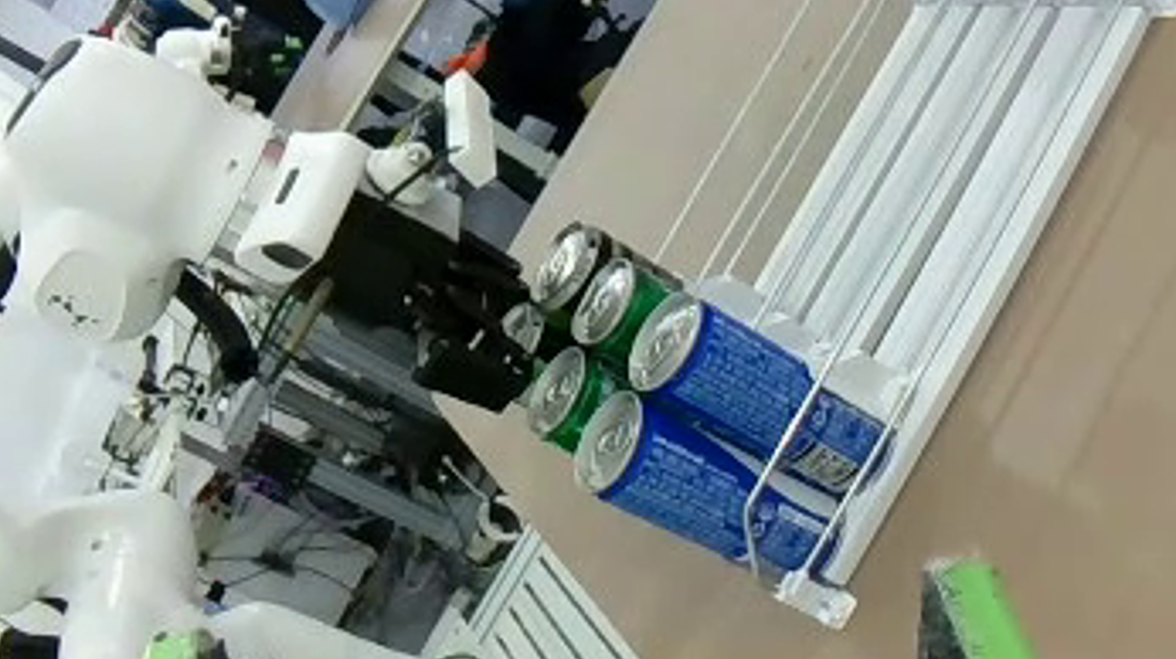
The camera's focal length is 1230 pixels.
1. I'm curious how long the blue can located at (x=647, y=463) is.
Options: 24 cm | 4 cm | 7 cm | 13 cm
13 cm
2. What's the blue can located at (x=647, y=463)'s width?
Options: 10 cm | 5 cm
5 cm
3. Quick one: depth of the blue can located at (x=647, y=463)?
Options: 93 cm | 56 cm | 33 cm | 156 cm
56 cm
